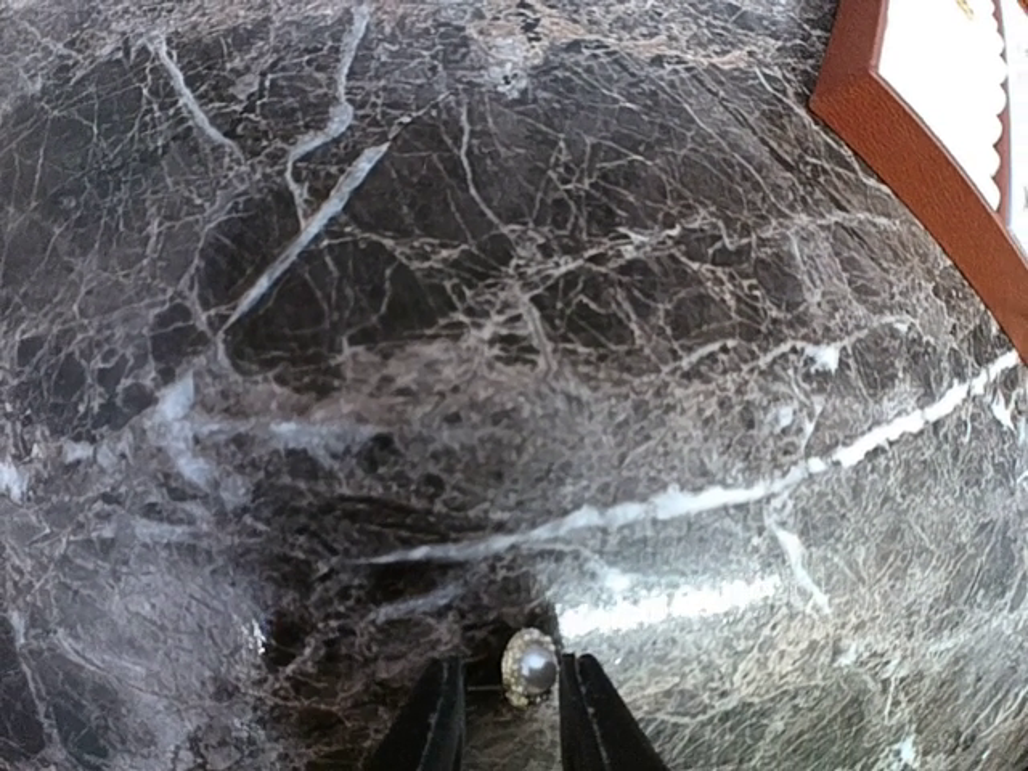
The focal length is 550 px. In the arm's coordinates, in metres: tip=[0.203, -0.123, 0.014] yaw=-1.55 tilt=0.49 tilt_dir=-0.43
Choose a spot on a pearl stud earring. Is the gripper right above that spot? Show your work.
Pearl stud earring: at (530, 667)
Spot straight below the gripper: (514, 679)
Gap right in the image ≈ 0.003 m
Gap up in the image ≈ 0.004 m
Image right, in the arm's axes = (cos(yaw), sin(yaw)) = (cos(-1.55), sin(-1.55)) = (0.021, -1.000)
Image up, in the arm's axes = (-sin(yaw), cos(yaw)) = (1.000, 0.021)
Move = gap right · image right + gap up · image up = 0.003 · (0.021, -1.000) + 0.004 · (1.000, 0.021) = (0.004, -0.003) m
Target = tip + move = (0.203, -0.123) + (0.004, -0.003) = (0.207, -0.126) m
Distance to move = √(0.004² + (-0.003)²) = 0.005 m
Lined up (within 0.02 m)? 0.005 < 0.02, so yes
